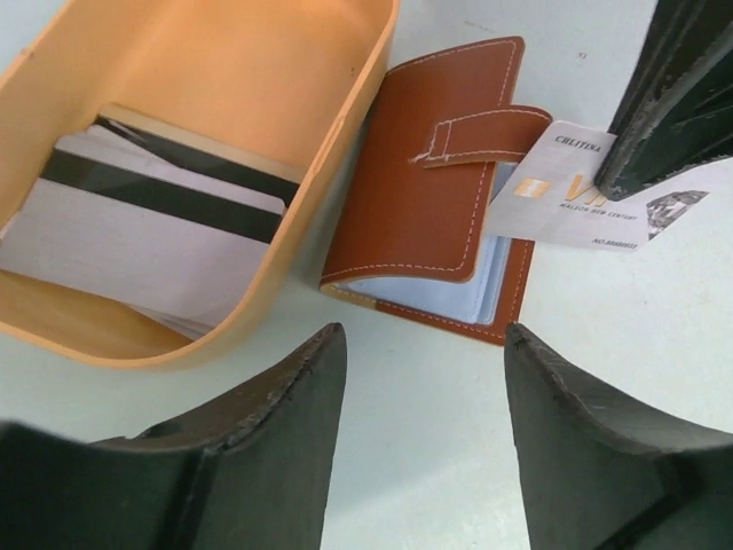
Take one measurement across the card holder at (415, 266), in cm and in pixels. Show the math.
Actual size ≈ 11.3 cm
Opposite edges: (412, 320), (494, 40)
Size in the image = √((494 - 412)² + (320 - 40)²) = 292 px
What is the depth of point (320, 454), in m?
0.113
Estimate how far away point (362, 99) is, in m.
0.188
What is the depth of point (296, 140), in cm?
21.1
